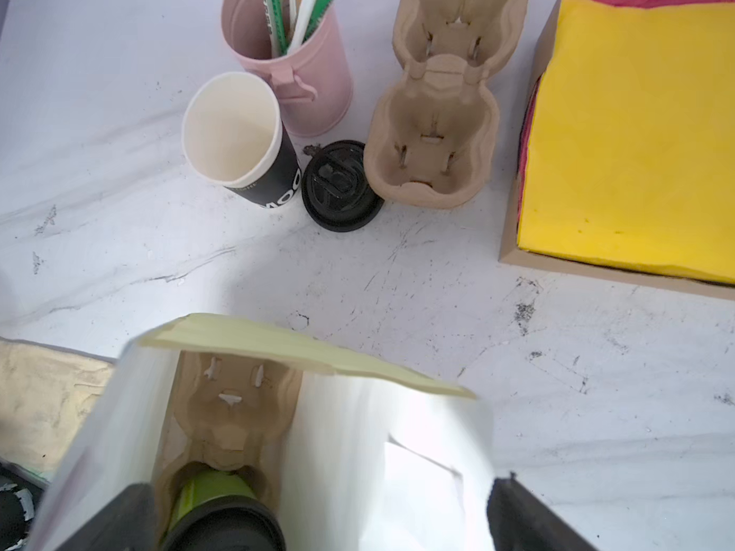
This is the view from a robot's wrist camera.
If the empty carrier were shoved sideways into the open black paper cup, which side of the empty carrier would take the hit, right or left, as the camera sees it?
A: left
B: right
Answer: A
Moving rightward in the image from the open black paper cup, is the gripper heading toward or away from the empty carrier?
A: toward
B: away from
Answer: A
